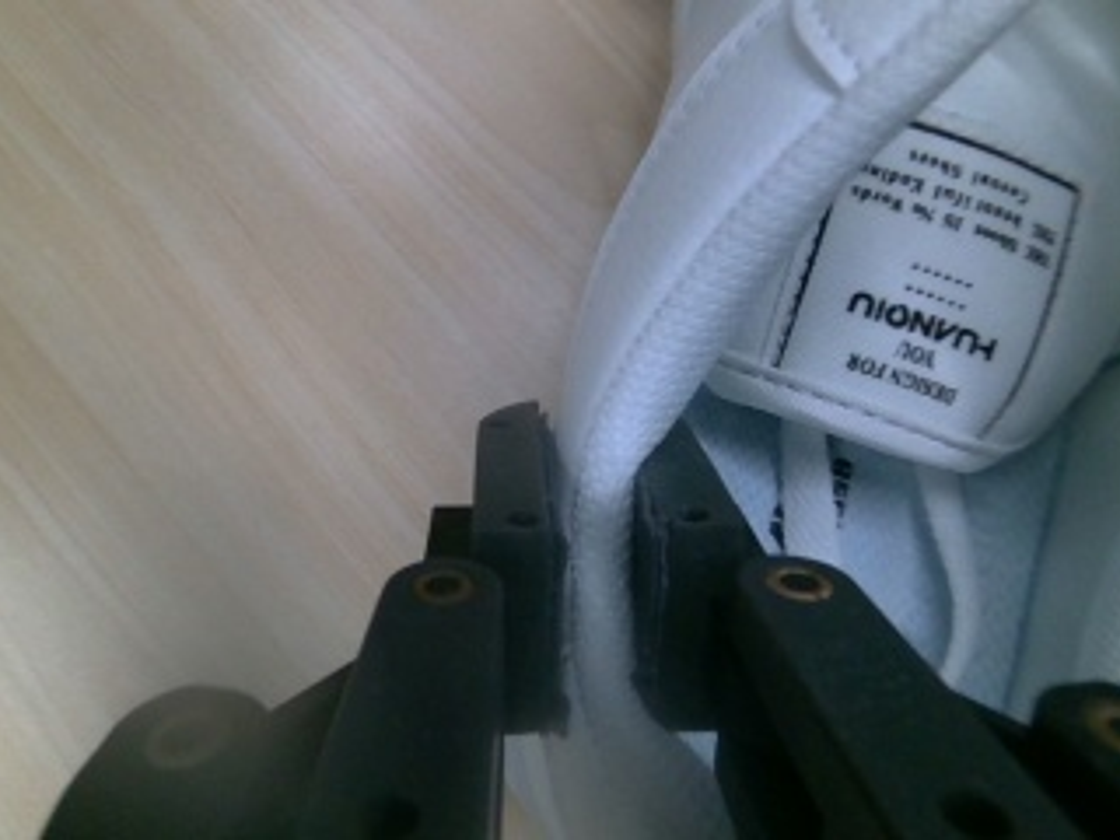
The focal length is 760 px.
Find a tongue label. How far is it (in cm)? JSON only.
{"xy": [925, 271], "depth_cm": 13.6}
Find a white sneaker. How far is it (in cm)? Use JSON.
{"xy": [894, 330], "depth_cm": 12.1}
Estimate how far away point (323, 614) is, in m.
0.179
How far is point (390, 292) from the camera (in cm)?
19.0
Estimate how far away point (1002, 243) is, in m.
0.127
